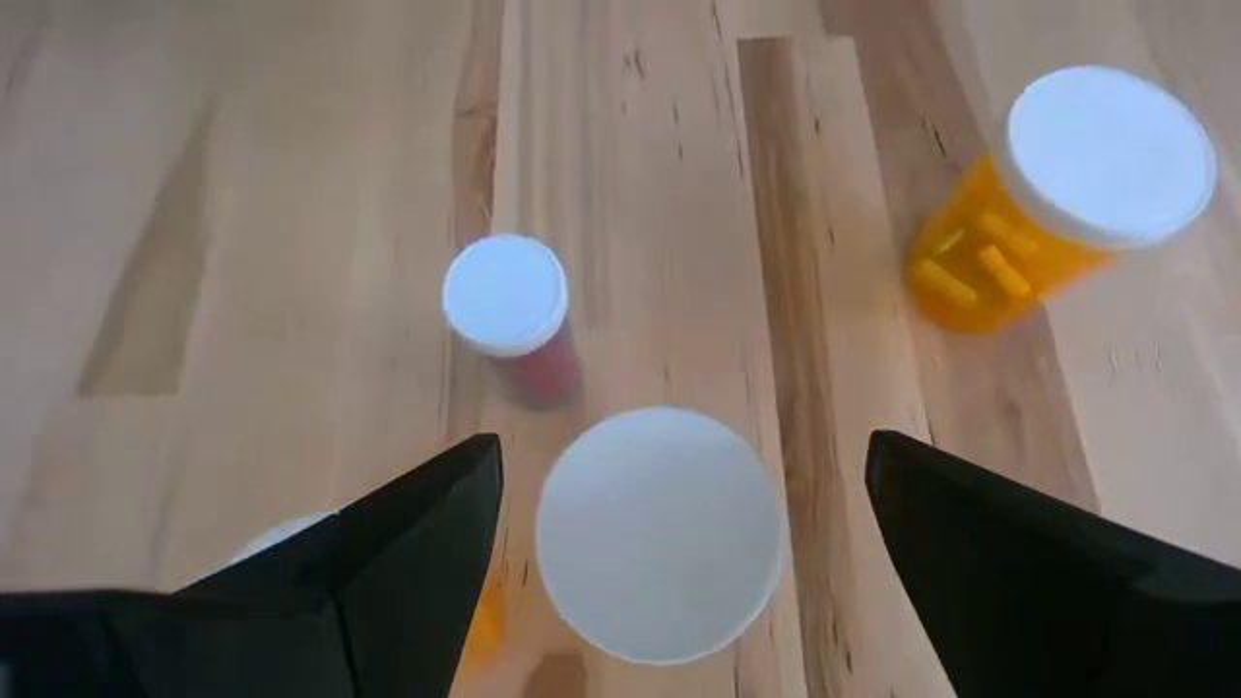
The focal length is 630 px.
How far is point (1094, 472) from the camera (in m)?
0.18
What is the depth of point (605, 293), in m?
0.20
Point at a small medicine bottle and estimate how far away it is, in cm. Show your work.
Location: (1088, 185)
Edge pixels: (1007, 115), (1088, 269)
Apparent size = sqrt((1088 - 1007)**2 + (269 - 115)**2) = 174 px
Physical size ~ 4.1 cm
Depth = focal length * physical size / apparent size = 630 * 4.1 / 174 = 14.8 cm
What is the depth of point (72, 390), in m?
0.19
